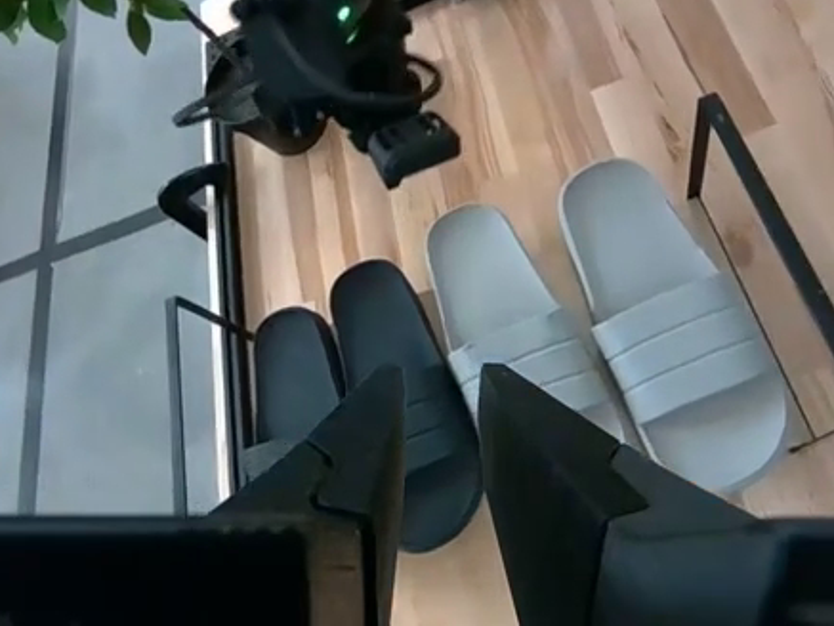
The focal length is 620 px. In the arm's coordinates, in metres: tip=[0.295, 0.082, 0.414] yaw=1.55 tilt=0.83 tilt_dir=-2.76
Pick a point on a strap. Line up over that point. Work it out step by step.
Strap: pixel (533, 346)
Going straight down, the gripper lands at: (631, 512)
Error right in the picture ≈ -0.045 m
Error up in the picture ≈ 0.110 m
Picture right, in the arm's axes = (cos(yaw), sin(yaw)) = (cos(1.55), sin(1.55)) = (0.021, 1.000)
Picture up, in the arm's axes = (-sin(yaw), cos(yaw)) = (-1.000, 0.021)
Move = error right × picture right + error up × picture up = -0.045 × (0.021, 1.000) + 0.110 × (-1.000, 0.021) = (-0.111, -0.043) m
New position = tip + move = (0.295, 0.082) + (-0.111, -0.043) = (0.184, 0.039) m
Length of the move = √((-0.111)² + (-0.043)²) = 0.119 m
Already lined up (within 0.02 m)? 0.119 ≥ 0.02, so no
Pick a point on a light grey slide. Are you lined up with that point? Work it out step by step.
Light grey slide: pixel (682, 342)
Going straight down, the gripper lands at: (631, 512)
Error right in the picture ≈ 0.052 m
Error up in the picture ≈ 0.099 m
Picture right, in the arm's axes = (cos(yaw), sin(yaw)) = (cos(1.55), sin(1.55)) = (0.021, 1.000)
Picture up, in the arm's axes = (-sin(yaw), cos(yaw)) = (-1.000, 0.021)
Move = error right × picture right + error up × picture up = 0.052 × (0.021, 1.000) + 0.099 × (-1.000, 0.021) = (-0.098, 0.054) m
New position = tip + move = (0.295, 0.082) + (-0.098, 0.054) = (0.197, 0.136) m
Length of the move = √((-0.098)² + 0.054²) = 0.112 m
Lined up (within 0.02 m)? 0.112 ≥ 0.02, so no
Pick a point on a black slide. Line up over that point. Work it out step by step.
Black slide: pixel (384, 336)
Going straight down, the gripper lands at: (631, 512)
Error right in the picture ≈ -0.174 m
Error up in the picture ≈ 0.141 m
Picture right, in the arm's axes = (cos(yaw), sin(yaw)) = (cos(1.55), sin(1.55)) = (0.021, 1.000)
Picture up, in the arm's axes = (-sin(yaw), cos(yaw)) = (-1.000, 0.021)
Move = error right × picture right + error up × picture up = -0.174 × (0.021, 1.000) + 0.141 × (-1.000, 0.021) = (-0.145, -0.171) m
New position = tip + move = (0.295, 0.082) + (-0.145, -0.171) = (0.150, -0.089) m
Length of the move = √((-0.145)² + (-0.171)²) = 0.224 m
Already lined up (within 0.02 m)? 0.224 ≥ 0.02, so no
